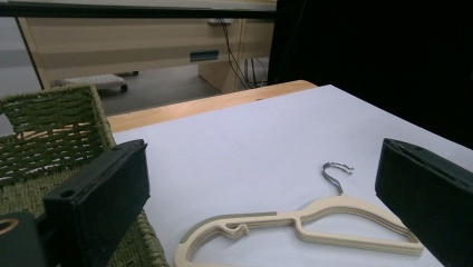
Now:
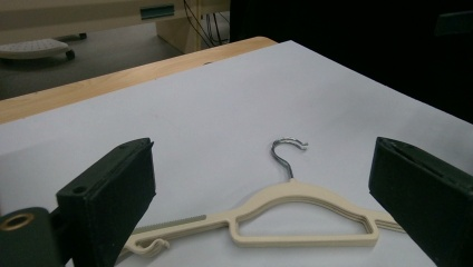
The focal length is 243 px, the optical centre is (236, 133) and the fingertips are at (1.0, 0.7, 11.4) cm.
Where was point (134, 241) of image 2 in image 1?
[224, 223]
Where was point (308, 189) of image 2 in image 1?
[357, 203]
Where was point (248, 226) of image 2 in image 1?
[309, 226]
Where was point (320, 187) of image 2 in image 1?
[368, 203]
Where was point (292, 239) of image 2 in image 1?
[348, 239]
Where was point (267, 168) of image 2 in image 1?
[319, 185]
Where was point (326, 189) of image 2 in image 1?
[373, 205]
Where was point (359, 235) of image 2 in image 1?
[406, 242]
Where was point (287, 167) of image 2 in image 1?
[336, 185]
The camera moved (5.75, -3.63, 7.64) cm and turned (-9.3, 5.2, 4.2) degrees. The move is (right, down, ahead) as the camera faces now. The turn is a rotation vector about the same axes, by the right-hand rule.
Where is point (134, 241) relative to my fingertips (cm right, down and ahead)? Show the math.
In image 1: (224, 223)
Lens distortion: small
With the camera's turn undone = (224, 223) rotated by (9.3, -5.2, -4.2) degrees = (208, 182)
Shift in x = 208 - 134 = 74 px
Pixels from centre = 208 - 236 = -28 px
Depth = (focal length · move right - pixels from centre · move ahead) / shift = (243 · 5.75 - (-28) · 7.64) / 74 = (1397.25 - (-213.92)) / 74 = 1611.17 / 74 = 21.8 cm
Right of the camera ≈ -9.3 cm
Down from the camera ≈ 9.9 cm
Offset = (right, down, depth) - fingertips = (-9.3, 9.9, 21.8) - (1.0, 0.7, 11.4) = (-10.3, 9.2, 10.4) cm
Between the fingers? no
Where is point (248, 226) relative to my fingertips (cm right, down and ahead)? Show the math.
In image 1: (309, 226)
Lens distortion: small
With the camera's turn undone = (309, 226) rotated by (9.3, -5.2, -4.2) degrees = (288, 177)
Shift in y = 177 - 226 = -49 px
Pixels from centre = 177 - 133 = 44 px
Depth = (focal length · move down - pixels from centre · move ahead) / shift = (243 · (-3.63) - 44 · 7.64) / (-49) = (-882.09 - 336.16) / (-49) = -1218.25 / (-49) = 24.9 cm
Right of the camera = (x - centre x) · depth / focal length = (248 - 236) · 24.9 / 243 = 1.2 cm
Down from the camera = (y - centre y) · depth / focal length = (226 - 133) · 24.9 / 243 = 9.5 cm
Offset = (right, down, depth) - fingertips = (1.2, 9.5, 24.9) - (1.0, 0.7, 11.4) = (0.2, 8.8, 13.5) cm
Between the fingers? no
